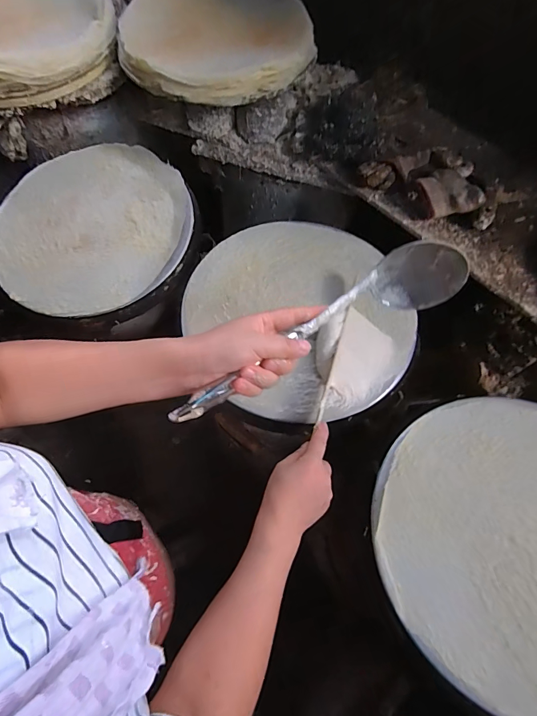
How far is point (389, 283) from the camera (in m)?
0.328
